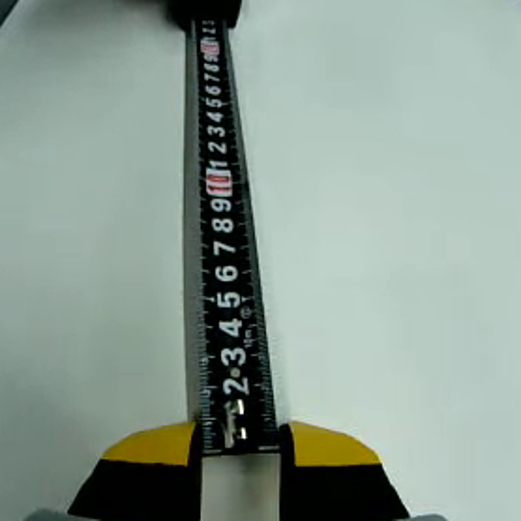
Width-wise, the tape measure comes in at 1.1 in.
